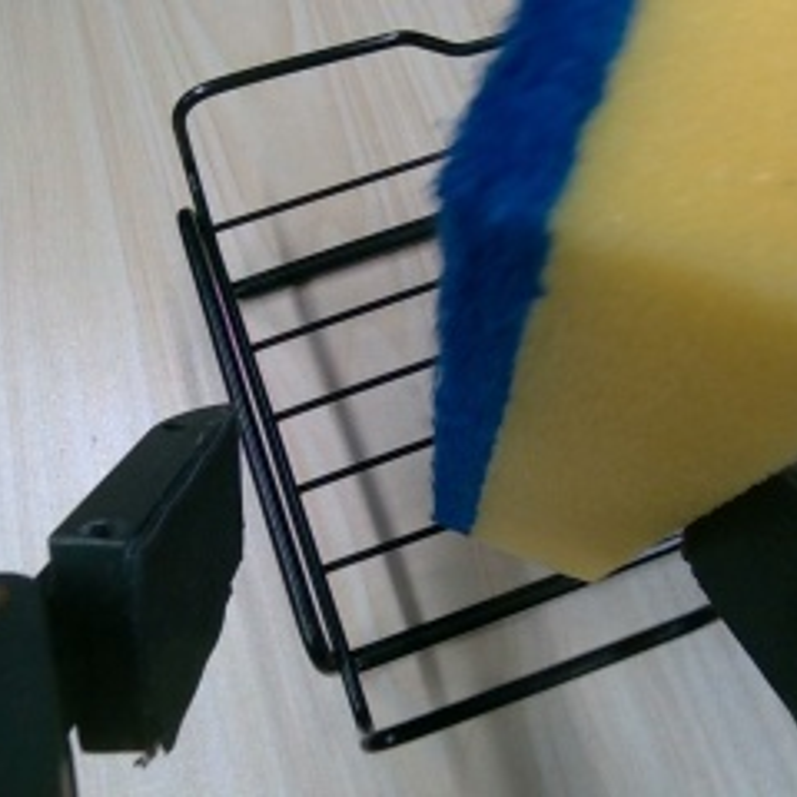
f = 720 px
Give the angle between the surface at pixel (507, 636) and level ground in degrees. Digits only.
0
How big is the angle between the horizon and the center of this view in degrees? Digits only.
68
